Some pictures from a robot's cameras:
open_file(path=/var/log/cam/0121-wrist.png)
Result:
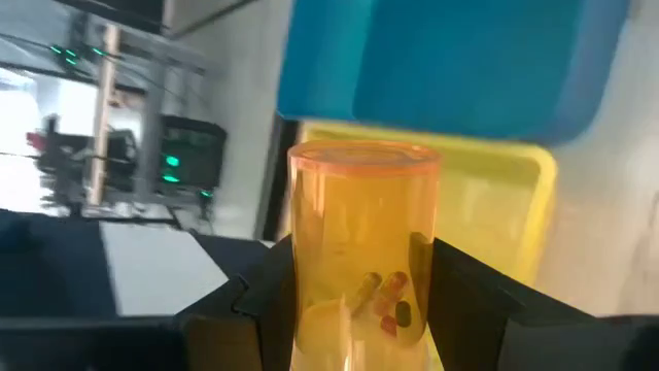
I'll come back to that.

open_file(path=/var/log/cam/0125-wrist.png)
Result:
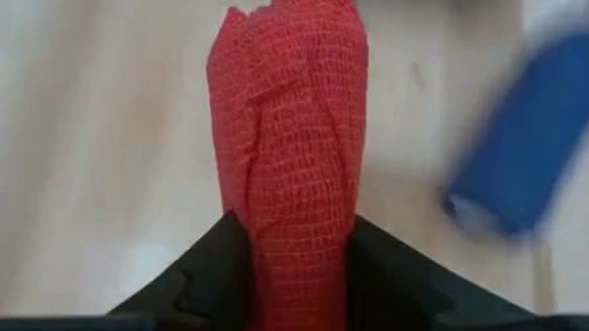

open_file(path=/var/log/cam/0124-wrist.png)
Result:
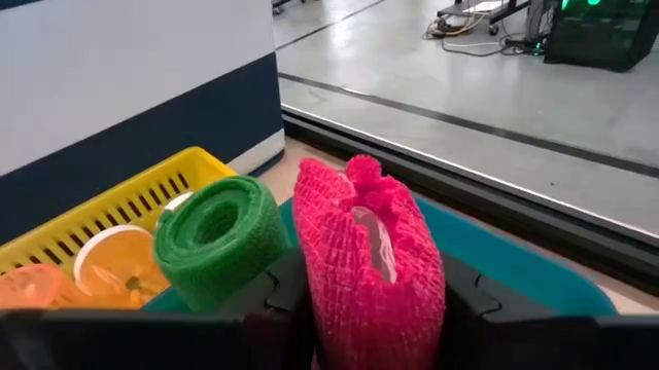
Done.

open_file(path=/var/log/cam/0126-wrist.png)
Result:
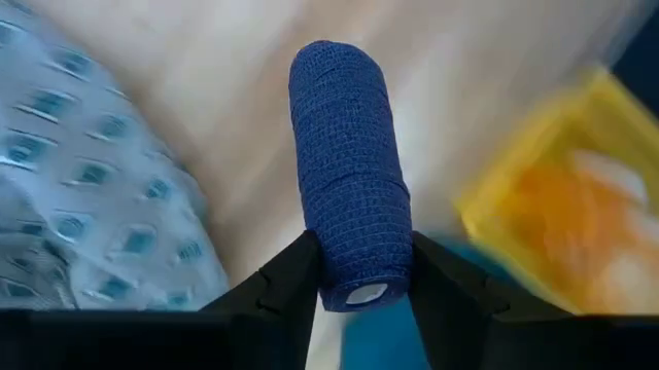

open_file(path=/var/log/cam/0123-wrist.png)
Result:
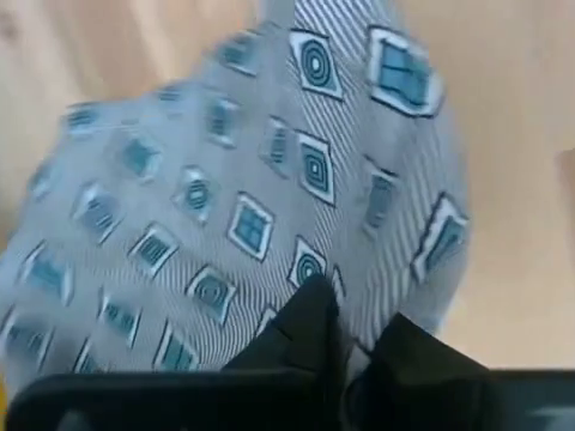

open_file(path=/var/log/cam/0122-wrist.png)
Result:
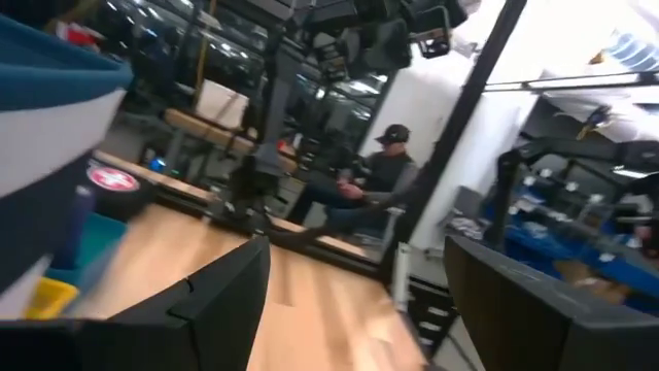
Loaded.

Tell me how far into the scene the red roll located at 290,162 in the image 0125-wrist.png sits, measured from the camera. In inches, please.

3.4in

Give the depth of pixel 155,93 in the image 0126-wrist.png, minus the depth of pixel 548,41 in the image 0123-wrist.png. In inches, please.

3.8in

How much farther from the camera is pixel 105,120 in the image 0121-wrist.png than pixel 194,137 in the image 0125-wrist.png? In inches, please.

83.5in

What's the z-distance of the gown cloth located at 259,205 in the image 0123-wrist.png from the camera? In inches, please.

5.2in

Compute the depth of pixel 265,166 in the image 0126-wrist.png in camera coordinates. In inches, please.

9.1in

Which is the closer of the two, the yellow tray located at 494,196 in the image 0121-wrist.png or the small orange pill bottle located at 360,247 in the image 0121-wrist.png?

the small orange pill bottle

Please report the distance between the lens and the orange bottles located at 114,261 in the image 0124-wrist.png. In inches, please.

7.4in

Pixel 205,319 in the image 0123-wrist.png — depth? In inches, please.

5.4in

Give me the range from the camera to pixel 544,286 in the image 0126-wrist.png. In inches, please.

7.8in

